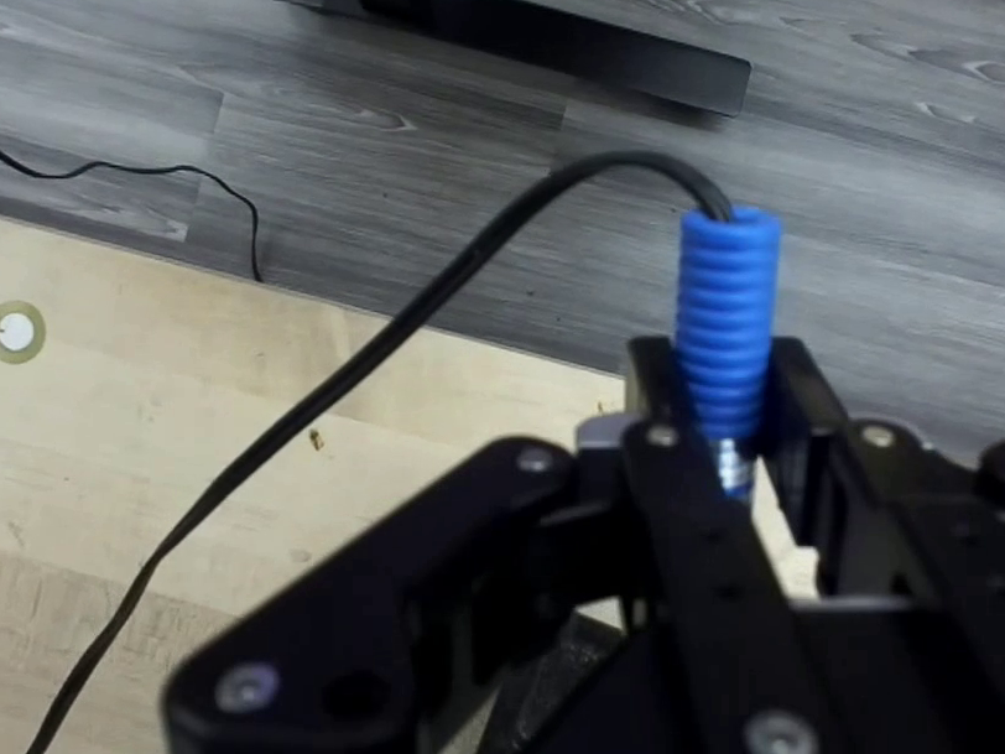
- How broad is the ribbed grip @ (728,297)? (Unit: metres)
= 0.016
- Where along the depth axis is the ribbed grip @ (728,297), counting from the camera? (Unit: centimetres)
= 15.5
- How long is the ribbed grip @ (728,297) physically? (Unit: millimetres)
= 39
